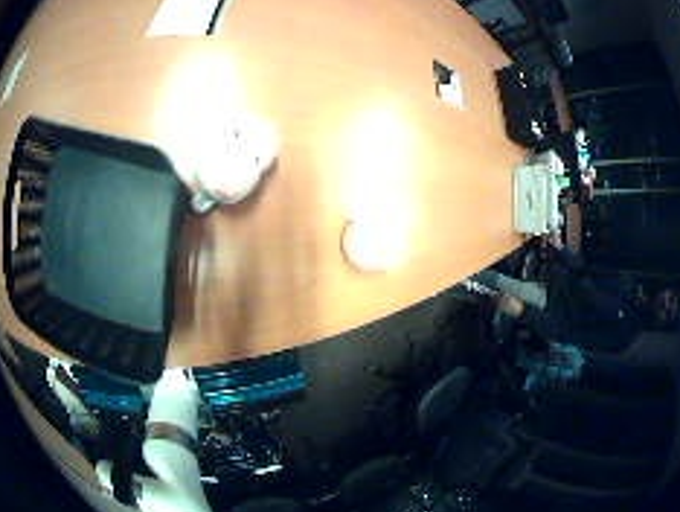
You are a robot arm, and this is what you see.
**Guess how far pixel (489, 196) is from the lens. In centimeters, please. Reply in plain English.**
The camera sees pixel (489, 196) at a depth of 72.4 centimeters.

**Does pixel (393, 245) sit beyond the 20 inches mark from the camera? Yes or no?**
no

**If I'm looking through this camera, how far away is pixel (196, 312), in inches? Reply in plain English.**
From where the picture was taken, pixel (196, 312) is about 13.7 inches away.

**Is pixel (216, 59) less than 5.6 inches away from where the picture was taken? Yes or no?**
no

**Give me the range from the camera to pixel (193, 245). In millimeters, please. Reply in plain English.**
The distance from the camera to pixel (193, 245) is 331 millimeters.

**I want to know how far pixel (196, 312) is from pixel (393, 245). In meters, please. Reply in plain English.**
In the real scene, pixel (196, 312) and pixel (393, 245) are separated by 0.371 meters, point to point.

